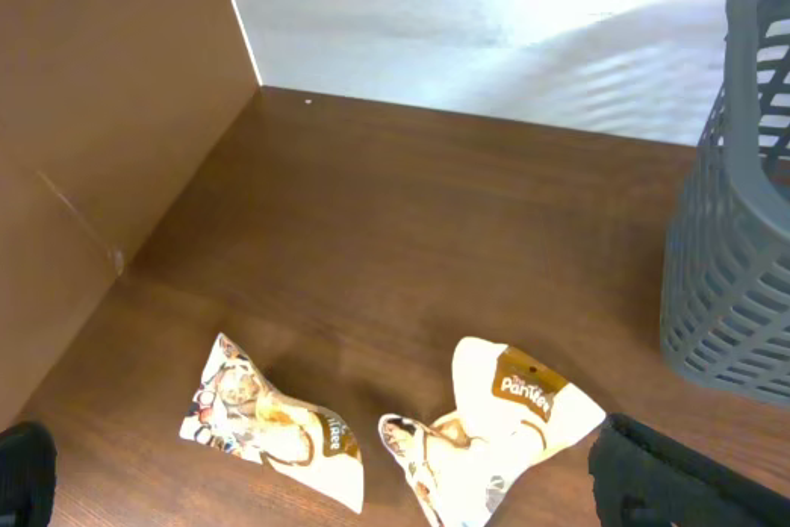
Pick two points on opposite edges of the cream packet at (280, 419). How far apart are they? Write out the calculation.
Actual size ≈ 18.3 cm
Endpoints: (199, 385), (359, 454)
Apparent size = √((359 − 199)² + (454 − 385)²) = 174 px
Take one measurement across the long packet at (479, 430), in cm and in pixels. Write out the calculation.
Actual size ≈ 17.6 cm
Endpoints: (415, 493), (546, 366)
Apparent size = √((546 − 415)² + (493 − 366)²) = 182 px
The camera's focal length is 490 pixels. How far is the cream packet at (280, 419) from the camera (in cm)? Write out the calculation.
Distance = focal length × actual size ÷ apparent size = 490 × 18.3 ÷ 174 = 51.5 cm
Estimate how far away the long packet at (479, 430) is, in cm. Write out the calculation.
Distance = focal length × actual size ÷ apparent size = 490 × 17.6 ÷ 182 = 47.4 cm
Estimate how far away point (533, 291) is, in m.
0.576
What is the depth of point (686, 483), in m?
0.072
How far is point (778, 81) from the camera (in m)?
0.490
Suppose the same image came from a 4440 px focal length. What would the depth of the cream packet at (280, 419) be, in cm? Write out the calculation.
Distance = focal length × actual size ÷ apparent size = 4440 × 18.3 ÷ 174 = 467.0 cm
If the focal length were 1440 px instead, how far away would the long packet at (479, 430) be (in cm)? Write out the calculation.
Distance = focal length × actual size ÷ apparent size = 1440 × 17.6 ÷ 182 = 139.3 cm
